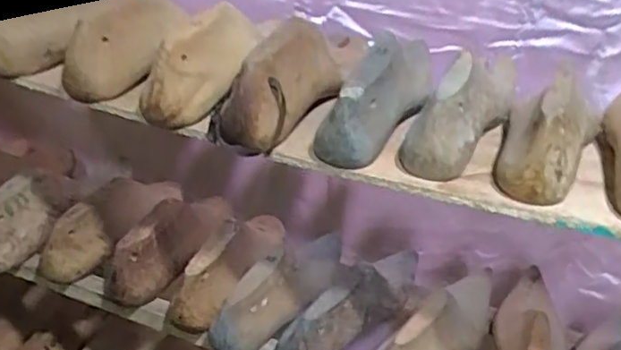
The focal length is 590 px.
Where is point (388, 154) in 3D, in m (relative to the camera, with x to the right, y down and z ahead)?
(0.067, -0.018, 0.505)

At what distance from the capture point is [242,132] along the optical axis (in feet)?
1.545

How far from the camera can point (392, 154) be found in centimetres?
51.7

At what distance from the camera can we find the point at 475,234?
98.4 centimetres

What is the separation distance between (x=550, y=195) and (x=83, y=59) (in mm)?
406

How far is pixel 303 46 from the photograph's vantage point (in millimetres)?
524

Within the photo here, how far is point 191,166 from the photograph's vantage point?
1.015 m

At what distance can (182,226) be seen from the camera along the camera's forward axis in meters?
0.705

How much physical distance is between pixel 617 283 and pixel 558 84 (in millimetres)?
665

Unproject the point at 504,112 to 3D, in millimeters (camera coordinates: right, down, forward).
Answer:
(182, -59, 556)

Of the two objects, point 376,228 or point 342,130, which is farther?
point 376,228

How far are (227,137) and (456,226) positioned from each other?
22.81 inches

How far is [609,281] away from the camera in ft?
3.305

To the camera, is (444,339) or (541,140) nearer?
(541,140)

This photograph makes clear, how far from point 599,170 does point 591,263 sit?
560 mm

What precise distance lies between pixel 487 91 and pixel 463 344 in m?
0.276

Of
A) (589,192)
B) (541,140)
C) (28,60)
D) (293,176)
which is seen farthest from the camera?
(293,176)

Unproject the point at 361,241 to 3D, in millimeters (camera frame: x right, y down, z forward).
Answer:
(91, 120, 1067)

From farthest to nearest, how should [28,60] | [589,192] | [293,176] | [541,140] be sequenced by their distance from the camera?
[293,176], [28,60], [589,192], [541,140]

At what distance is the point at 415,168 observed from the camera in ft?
1.528

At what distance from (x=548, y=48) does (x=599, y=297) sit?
0.432m

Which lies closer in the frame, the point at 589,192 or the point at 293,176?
the point at 589,192

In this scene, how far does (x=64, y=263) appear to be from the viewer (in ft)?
2.162
